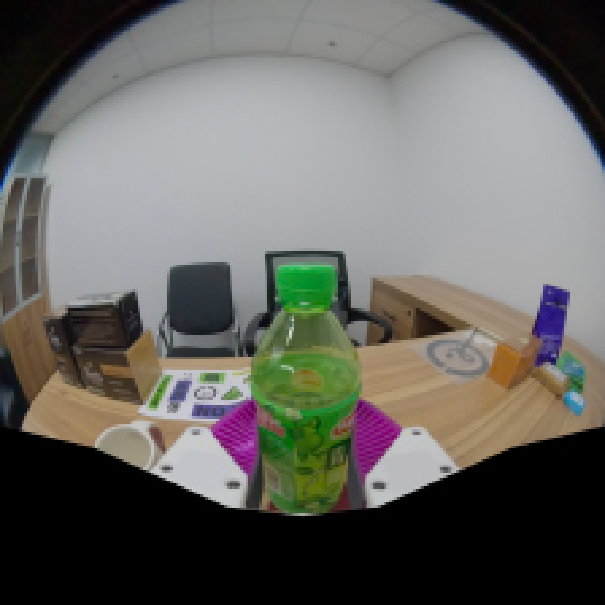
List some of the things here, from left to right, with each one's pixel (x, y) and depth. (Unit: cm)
white mug: [139, 444], 14.9 cm
sticker sheet: [193, 395], 32.3 cm
black office chair: [198, 293], 120.5 cm
black office chair: [347, 314], 112.3 cm
wooden cabinet: [406, 317], 96.2 cm
sticker sheet: [465, 355], 43.0 cm

